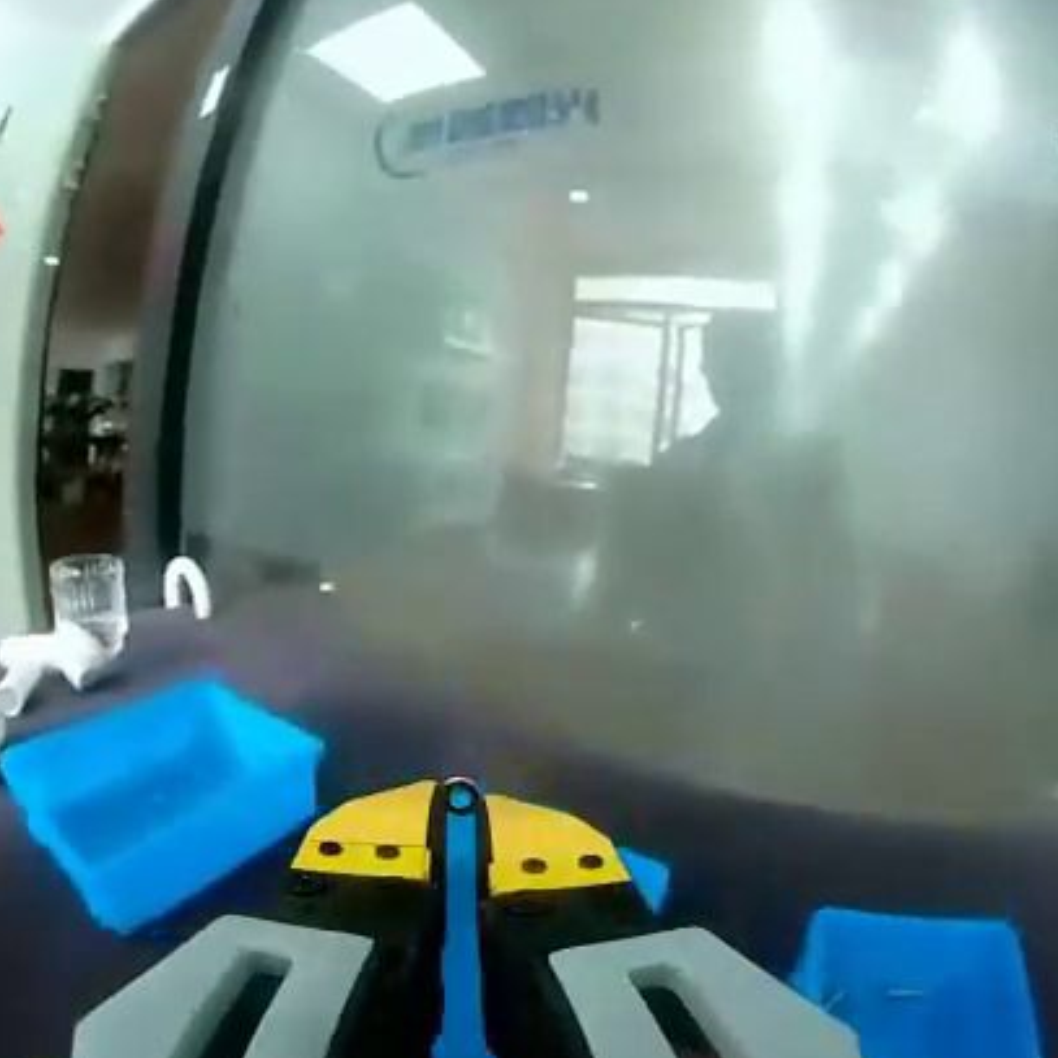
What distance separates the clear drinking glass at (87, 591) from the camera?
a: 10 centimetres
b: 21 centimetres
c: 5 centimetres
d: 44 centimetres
d
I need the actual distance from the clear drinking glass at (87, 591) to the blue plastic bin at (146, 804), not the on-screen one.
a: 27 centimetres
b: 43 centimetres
a
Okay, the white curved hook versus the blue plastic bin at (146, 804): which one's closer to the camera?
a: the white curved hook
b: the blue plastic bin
b
